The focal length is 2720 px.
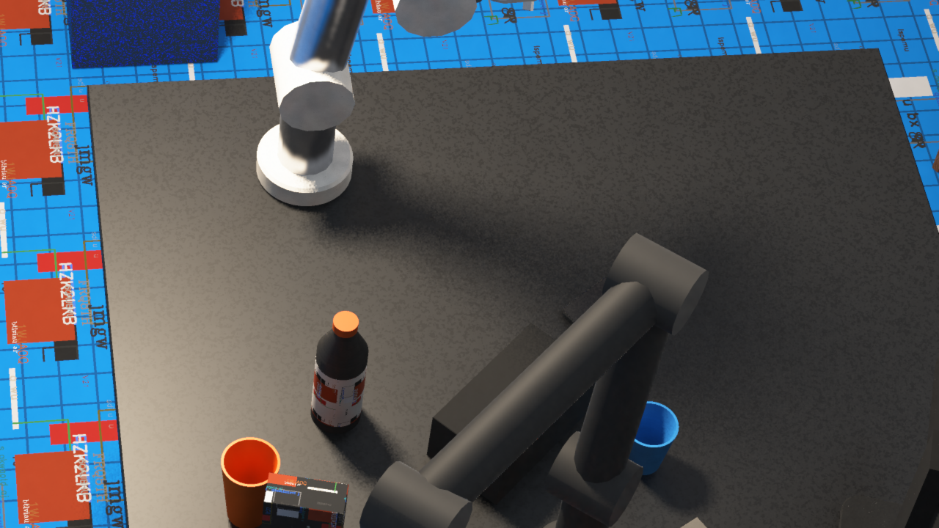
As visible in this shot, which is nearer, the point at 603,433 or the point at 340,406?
the point at 603,433

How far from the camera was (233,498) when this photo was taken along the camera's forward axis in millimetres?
3174

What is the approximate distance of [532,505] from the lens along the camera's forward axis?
3.290m

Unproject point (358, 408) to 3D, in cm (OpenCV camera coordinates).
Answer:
(-13.5, 17.6, 330.7)

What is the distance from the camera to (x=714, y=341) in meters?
3.472

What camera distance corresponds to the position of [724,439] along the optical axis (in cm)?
337.9

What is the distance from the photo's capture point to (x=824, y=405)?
3.427 meters

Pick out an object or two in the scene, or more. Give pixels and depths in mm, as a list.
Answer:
- cup (247,479): 3231 mm

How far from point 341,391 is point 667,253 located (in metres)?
0.568

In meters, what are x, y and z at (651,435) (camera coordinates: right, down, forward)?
(0.224, 0.211, 3.345)

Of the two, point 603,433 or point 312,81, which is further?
point 312,81

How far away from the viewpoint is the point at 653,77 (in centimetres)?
374.2

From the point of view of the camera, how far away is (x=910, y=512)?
311.7cm

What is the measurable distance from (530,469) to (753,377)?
0.330 meters

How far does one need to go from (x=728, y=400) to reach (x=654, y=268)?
2.054ft

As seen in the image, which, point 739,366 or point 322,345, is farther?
point 739,366

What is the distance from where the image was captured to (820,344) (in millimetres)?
3486

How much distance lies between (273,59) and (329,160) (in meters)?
0.172
